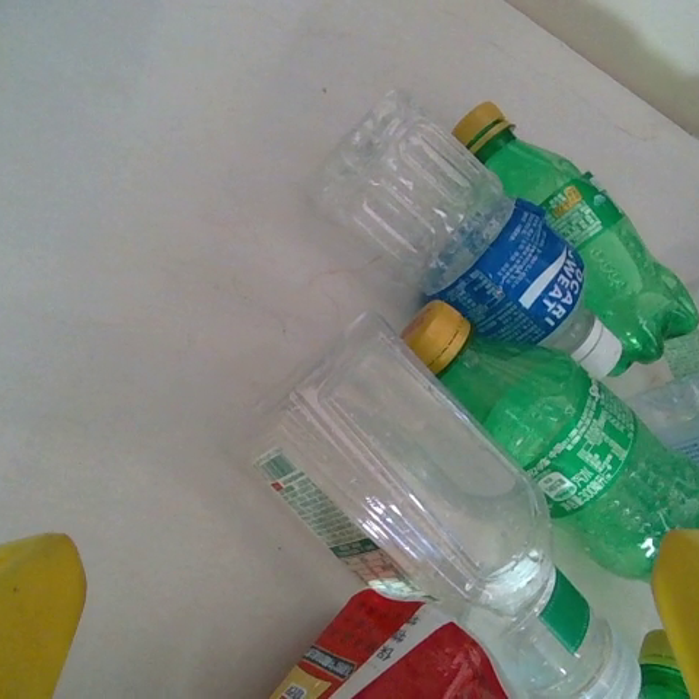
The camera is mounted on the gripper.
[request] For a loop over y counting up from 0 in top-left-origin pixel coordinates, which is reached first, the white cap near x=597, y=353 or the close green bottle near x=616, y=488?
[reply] The white cap
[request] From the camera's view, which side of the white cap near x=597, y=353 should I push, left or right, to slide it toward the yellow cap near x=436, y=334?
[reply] Right
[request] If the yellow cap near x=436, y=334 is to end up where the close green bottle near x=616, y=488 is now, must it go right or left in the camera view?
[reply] Right
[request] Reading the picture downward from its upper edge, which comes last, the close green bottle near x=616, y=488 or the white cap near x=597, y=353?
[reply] The close green bottle
